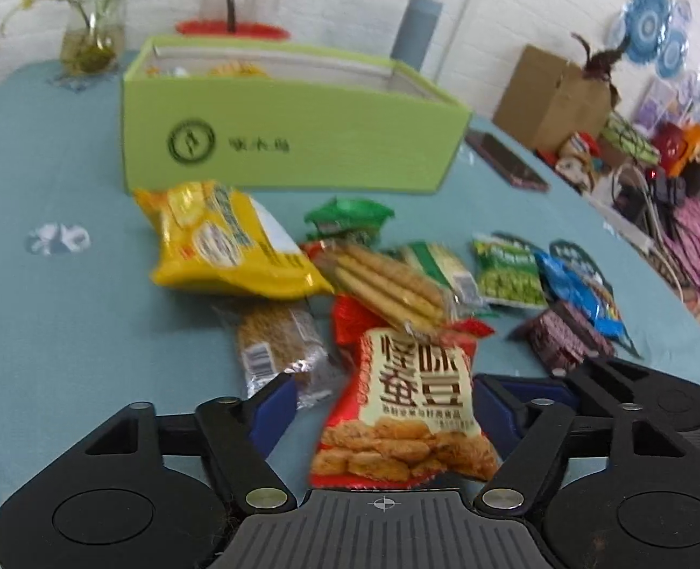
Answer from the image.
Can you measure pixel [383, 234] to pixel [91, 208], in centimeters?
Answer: Roughly 22.3 cm.
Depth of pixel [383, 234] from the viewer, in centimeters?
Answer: It's 30.4 cm away.
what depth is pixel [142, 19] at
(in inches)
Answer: The camera is 20.4 in from pixel [142, 19].
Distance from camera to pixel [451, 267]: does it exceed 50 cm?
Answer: nope
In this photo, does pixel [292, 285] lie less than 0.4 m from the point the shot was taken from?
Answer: yep
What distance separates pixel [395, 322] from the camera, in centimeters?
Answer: 19.0 cm, roughly.
